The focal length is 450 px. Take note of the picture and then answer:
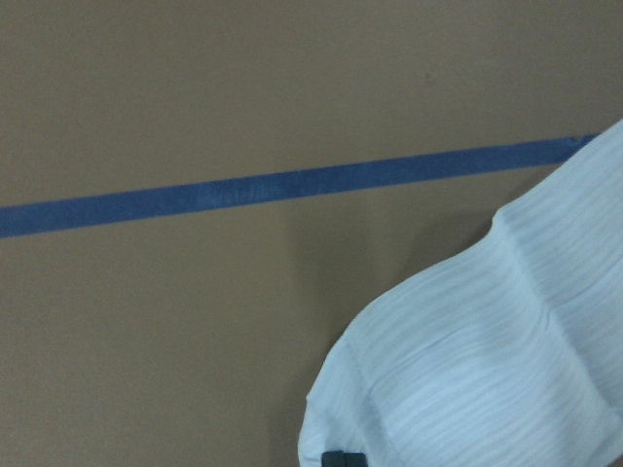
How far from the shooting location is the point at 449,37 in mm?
170

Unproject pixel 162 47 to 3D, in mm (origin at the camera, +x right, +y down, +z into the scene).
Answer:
(-51, -64, 153)

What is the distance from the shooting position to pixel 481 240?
179 millimetres

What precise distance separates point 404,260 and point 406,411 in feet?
0.190

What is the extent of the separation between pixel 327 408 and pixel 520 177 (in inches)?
4.58

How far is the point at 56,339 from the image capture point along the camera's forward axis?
0.156m

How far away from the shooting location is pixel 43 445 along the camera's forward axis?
0.520ft

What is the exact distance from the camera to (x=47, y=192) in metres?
0.151

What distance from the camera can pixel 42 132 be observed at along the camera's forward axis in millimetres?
149

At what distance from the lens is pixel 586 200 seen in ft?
0.607

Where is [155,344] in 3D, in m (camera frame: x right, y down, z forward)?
(-0.056, 0.039, 0.162)

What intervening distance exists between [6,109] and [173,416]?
120 millimetres

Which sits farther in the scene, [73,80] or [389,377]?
[389,377]

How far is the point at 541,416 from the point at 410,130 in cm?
13.1

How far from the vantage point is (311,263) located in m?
0.169

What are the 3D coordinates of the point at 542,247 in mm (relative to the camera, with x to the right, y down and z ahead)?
(93, 5, 183)

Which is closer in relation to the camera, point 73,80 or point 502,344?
point 73,80

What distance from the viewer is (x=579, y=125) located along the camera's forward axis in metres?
0.183

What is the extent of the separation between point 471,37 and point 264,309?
12.9 centimetres

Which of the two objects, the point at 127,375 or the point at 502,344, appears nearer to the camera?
the point at 127,375

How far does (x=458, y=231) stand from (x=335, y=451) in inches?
3.70
